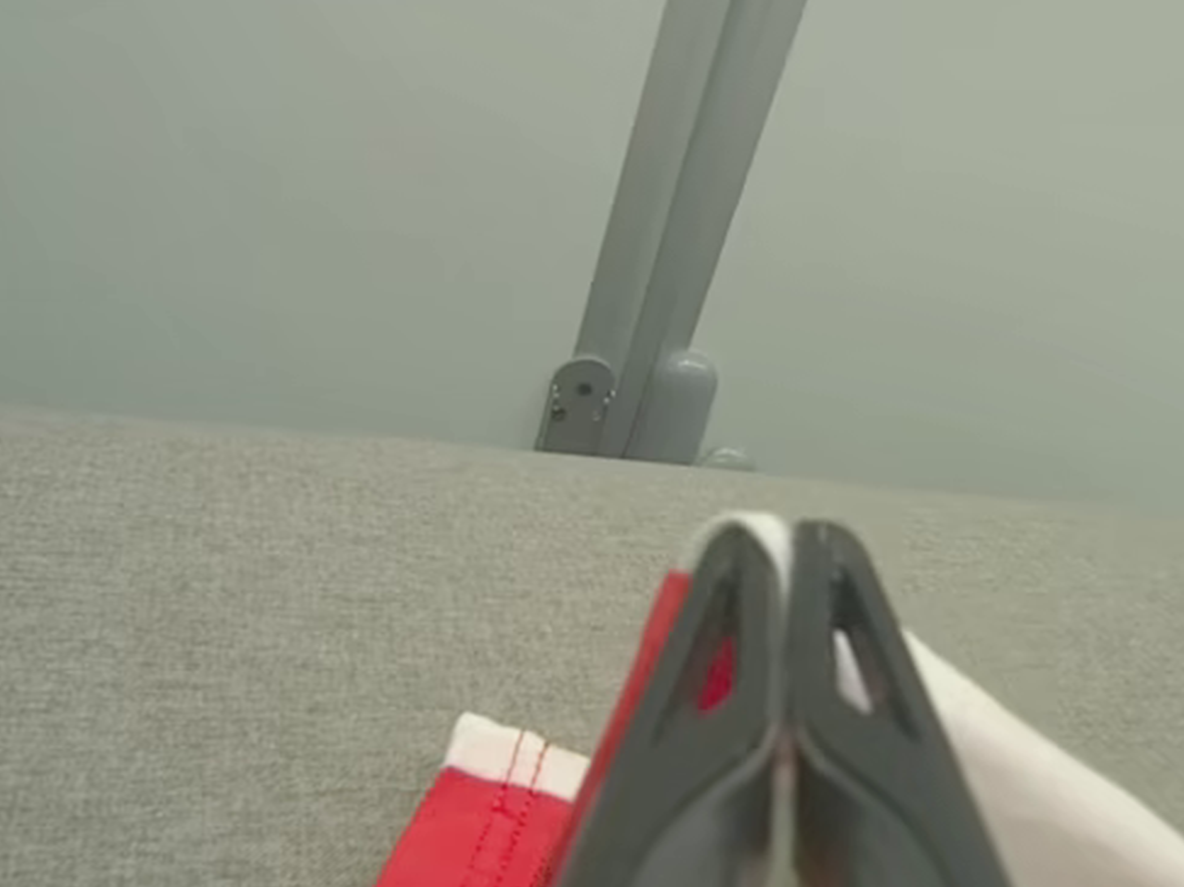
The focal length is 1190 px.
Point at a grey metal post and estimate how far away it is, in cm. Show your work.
Pixel: (711, 74)
Edges: (657, 34), (783, 70)
Size in the image = sqrt((783 - 657)^2 + (70 - 34)^2) = 131 px
True size: about 6.9 cm
Distance from the camera = focal length * true size / size in the image = 1190 * 6.9 / 131 = 62.7 cm
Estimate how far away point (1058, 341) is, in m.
0.77
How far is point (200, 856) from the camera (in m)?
0.19
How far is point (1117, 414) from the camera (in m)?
0.83
